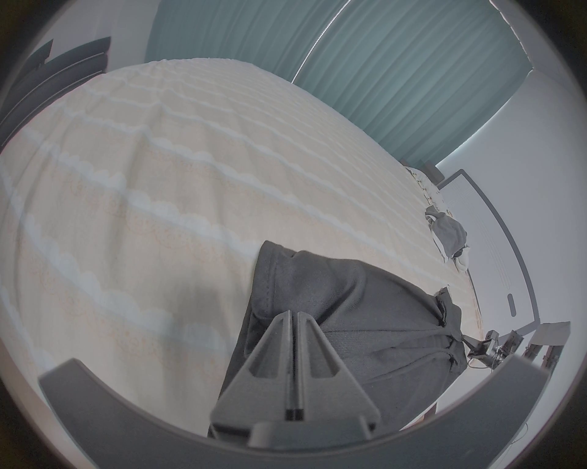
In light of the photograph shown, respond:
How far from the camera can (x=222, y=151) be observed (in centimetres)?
16.9

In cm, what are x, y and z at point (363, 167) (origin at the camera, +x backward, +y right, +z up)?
(-40.7, 19.9, 19.1)

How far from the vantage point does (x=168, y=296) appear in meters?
0.08

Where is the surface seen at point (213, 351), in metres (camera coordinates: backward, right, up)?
(-0.082, -0.052, -0.076)

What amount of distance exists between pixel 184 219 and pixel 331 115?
82.3 centimetres

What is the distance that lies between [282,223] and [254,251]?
46mm

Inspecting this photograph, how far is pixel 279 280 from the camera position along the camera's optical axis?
120 millimetres

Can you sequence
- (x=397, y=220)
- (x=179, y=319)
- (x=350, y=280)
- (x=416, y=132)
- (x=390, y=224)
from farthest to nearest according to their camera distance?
(x=416, y=132)
(x=397, y=220)
(x=390, y=224)
(x=350, y=280)
(x=179, y=319)

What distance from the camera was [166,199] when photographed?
0.11 meters

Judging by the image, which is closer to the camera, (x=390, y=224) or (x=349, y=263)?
(x=349, y=263)

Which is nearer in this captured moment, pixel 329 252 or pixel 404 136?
pixel 329 252

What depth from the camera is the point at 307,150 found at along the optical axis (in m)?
0.28

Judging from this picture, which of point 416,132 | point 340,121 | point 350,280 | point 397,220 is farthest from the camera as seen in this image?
point 416,132

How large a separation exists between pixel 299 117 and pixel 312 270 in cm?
43.1

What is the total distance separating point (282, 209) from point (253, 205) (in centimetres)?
3.2

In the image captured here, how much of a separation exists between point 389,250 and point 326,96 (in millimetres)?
1485

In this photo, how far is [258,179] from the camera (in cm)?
17.6

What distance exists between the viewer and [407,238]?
13.16 inches

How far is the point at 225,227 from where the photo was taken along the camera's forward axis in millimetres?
129

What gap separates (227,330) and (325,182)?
9.46 inches

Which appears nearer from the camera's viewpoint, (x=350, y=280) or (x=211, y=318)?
(x=211, y=318)

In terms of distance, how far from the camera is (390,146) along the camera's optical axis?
1.35 metres

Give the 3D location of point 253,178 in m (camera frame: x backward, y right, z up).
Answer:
(-0.172, -0.045, 0.064)
